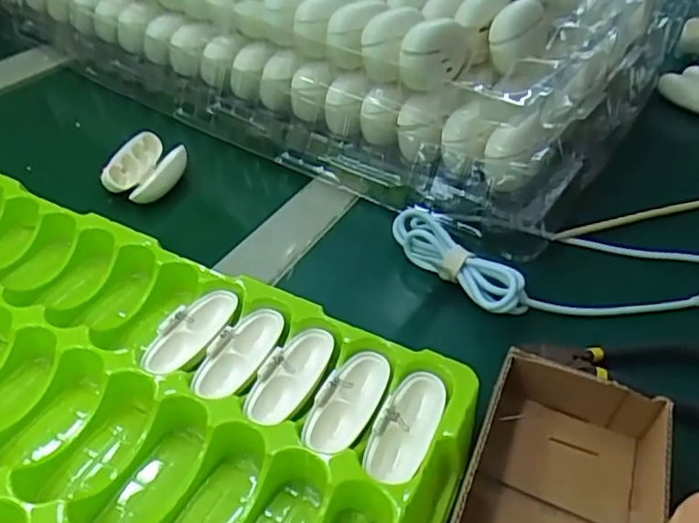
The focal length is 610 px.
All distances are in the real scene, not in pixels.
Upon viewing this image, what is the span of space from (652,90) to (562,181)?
26.4 cm

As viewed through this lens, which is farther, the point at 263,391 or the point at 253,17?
the point at 253,17

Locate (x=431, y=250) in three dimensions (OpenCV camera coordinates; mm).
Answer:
(54, -7, 402)

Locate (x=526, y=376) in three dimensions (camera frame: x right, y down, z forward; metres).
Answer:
(0.092, 0.060, 0.320)

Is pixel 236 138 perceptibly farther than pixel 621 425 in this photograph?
Yes

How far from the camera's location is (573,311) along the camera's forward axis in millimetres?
386

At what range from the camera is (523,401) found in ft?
1.08

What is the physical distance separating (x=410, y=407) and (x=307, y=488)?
6.3 centimetres

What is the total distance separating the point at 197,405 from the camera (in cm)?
29.2

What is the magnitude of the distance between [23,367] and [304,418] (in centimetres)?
15.5

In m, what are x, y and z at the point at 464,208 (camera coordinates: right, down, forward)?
(0.080, -0.037, 0.427)

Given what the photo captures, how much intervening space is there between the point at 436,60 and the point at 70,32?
375mm

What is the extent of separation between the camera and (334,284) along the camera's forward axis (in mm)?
413

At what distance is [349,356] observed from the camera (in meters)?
0.33

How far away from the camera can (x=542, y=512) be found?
284 mm

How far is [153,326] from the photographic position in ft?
1.16

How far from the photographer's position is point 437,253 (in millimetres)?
400

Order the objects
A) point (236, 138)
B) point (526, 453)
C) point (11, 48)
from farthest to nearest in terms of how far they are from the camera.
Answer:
point (11, 48), point (236, 138), point (526, 453)

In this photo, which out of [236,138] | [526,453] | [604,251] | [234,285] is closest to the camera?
[526,453]

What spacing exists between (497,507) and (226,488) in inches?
4.90

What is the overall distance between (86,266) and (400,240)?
20.2cm

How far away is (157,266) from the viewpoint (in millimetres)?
364
